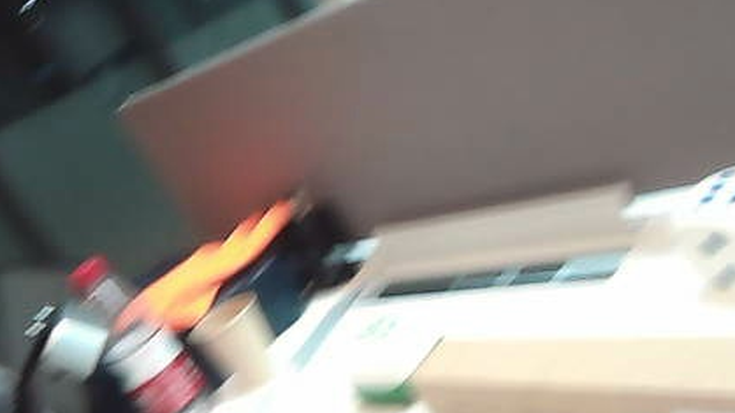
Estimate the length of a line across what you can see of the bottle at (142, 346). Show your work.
Real size ≈ 7.2 cm
Endpoints: (110, 370), (165, 329)
Size in the image = √((165 − 110)² + (370 − 329)²) = 69 px
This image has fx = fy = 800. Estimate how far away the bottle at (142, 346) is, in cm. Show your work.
Depth = focal length × real size ÷ size in the image = 800 × 7.2 ÷ 69 = 83.5 cm
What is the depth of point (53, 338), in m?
0.373
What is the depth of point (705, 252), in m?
0.656
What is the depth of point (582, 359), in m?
0.567
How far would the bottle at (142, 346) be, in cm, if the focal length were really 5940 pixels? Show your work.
Depth = focal length × real size ÷ size in the image = 5940 × 7.2 ÷ 69 = 619.8 cm
